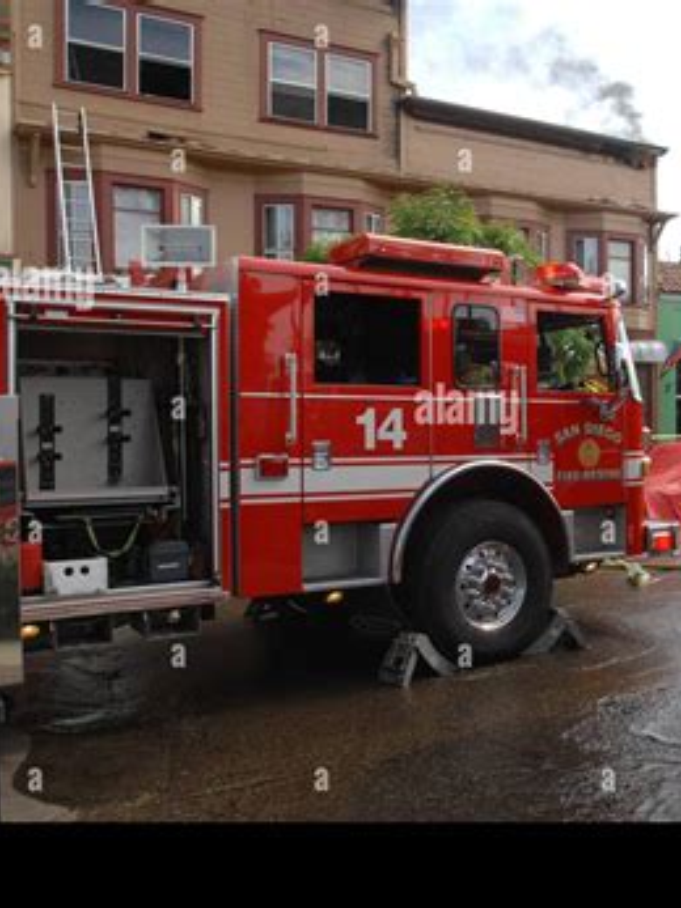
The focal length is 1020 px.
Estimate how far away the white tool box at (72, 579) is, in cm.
538.3
